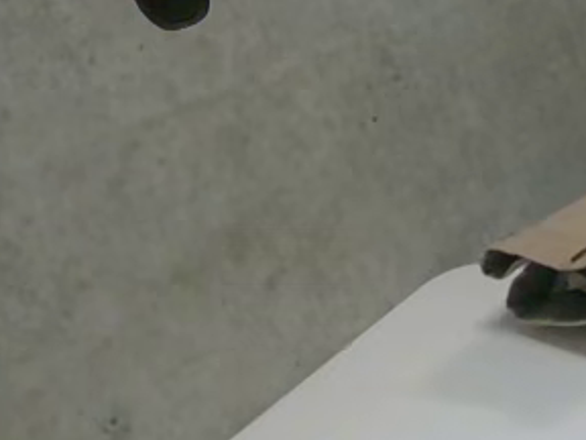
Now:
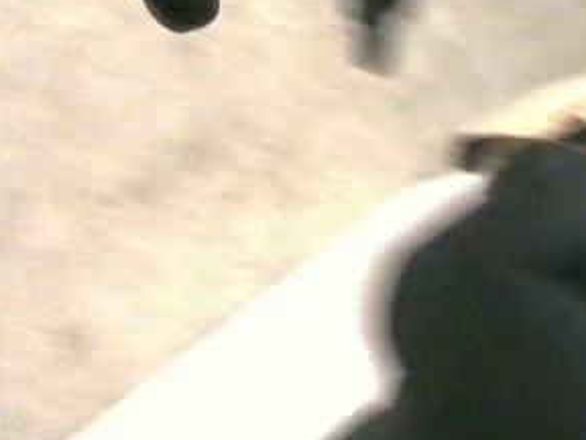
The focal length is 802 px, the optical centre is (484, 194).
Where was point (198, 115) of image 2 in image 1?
[241, 203]
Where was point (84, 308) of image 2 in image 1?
[128, 396]
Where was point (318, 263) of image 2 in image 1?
[346, 350]
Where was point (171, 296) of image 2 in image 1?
[209, 383]
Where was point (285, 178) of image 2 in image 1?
[318, 265]
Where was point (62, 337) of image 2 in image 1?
[106, 425]
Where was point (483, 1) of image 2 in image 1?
[502, 90]
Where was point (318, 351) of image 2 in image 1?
out of view
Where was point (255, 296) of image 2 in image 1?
[285, 382]
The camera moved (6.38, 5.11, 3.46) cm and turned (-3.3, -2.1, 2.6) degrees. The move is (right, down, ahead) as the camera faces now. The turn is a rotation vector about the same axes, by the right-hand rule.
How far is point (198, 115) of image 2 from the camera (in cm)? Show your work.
Match in image 1: (241, 203)
Lens distortion: small
Without the rotation = (241, 203) rotated by (3.3, 2.1, -2.6) degrees = (272, 167)
Disparity in x = 272 − 198 = 74 px
Pixels from centre = 272 − 484 = -212 px
Depth = (focal length × move right − pixels from centre × move ahead) / disparity = (802 × 6.38 − (-212) × 3.46) / 74 = (5116.76 − (-733.52)) / 74 = 5850.28 / 74 = 79.1 cm
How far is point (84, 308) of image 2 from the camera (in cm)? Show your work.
Match in image 1: (128, 396)
Lens distortion: small
Without the rotation = (128, 396) rotated by (3.3, 2.1, -2.6) degrees = (175, 360)
Disparity in x = 175 − 84 = 91 px
Pixels from centre = 175 − 484 = -309 px
Depth = (focal length × move right − pixels from centre × move ahead) / disparity = (802 × 6.38 − (-309) × 3.46) / 91 = (5116.76 − (-1069.14)) / 91 = 6185.9 / 91 = 68.0 cm
